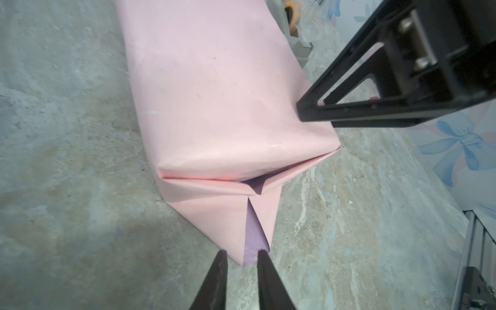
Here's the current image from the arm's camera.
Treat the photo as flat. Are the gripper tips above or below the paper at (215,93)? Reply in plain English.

The gripper tips appear below the paper at (215,93) in the photo.

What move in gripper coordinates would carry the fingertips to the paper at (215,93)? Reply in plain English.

The TCP reaches the paper at (215,93) after a tool-frame translation of 0.7in left, 2.9in up and 1.8in forward.

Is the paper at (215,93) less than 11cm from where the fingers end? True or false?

true

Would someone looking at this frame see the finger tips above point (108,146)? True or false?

False.

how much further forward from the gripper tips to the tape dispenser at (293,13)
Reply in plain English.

The remaining forward travel before the fingers are even with the tape dispenser at (293,13) is 11.3in.

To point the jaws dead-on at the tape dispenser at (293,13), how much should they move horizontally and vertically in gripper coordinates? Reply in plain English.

The sideways and vertical offset from the gripper's axis to the tape dispenser at (293,13) is 3.1in right and 6.1in up.

